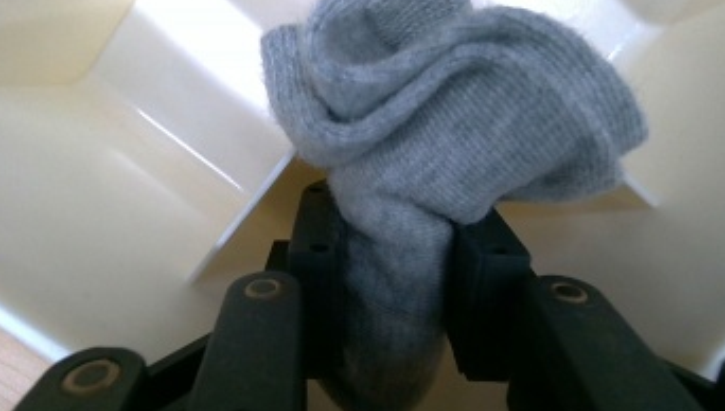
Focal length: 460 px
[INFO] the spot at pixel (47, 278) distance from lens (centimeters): 6.3
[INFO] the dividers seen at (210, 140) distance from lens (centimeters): 12.6
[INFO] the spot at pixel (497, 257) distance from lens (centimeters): 7.4
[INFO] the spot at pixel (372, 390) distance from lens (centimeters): 8.9
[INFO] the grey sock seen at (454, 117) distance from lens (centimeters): 7.3
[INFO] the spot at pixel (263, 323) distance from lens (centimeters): 6.2
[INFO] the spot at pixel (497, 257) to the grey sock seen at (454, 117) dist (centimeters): 2.3
